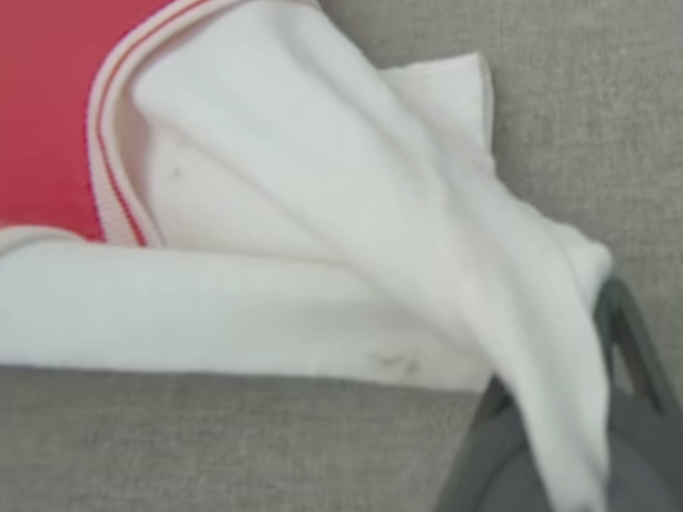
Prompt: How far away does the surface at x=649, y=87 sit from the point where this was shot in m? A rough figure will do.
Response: 0.15 meters

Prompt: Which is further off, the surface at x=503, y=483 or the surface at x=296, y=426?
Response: The surface at x=296, y=426

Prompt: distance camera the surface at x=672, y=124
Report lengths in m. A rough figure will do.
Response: 0.14 meters

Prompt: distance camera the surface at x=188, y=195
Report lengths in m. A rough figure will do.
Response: 0.15 meters

